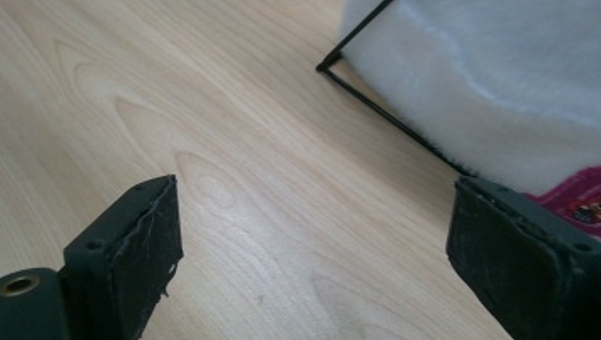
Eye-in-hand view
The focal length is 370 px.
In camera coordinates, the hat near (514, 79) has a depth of 15 centimetres.
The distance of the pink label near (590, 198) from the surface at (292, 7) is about 22 centimetres.
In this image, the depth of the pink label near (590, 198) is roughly 16 centimetres.
